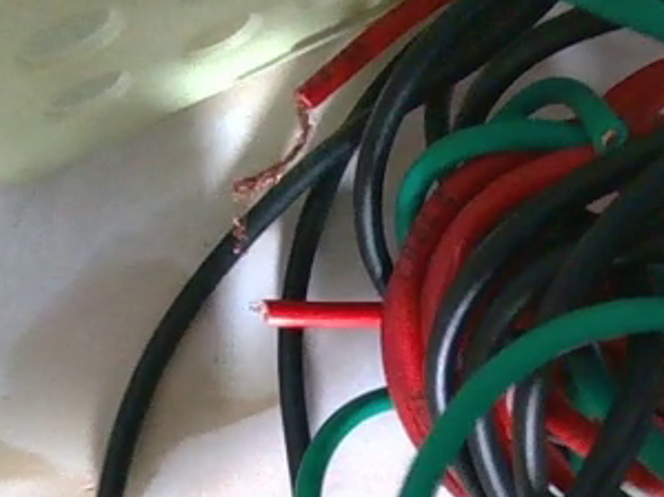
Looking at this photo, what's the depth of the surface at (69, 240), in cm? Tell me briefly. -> About 11.3 cm from the camera.
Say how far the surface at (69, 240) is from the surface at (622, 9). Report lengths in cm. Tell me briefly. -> Approximately 7.1 cm.
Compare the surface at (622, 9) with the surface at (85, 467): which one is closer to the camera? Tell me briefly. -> The surface at (622, 9) is the nearer one.
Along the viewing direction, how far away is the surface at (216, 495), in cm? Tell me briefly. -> About 10.9 cm from the camera.
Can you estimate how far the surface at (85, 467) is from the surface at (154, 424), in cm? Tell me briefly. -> I get 0.9 cm.
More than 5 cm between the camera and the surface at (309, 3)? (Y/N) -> Y
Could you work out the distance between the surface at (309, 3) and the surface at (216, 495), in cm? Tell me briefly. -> Around 6.0 cm.
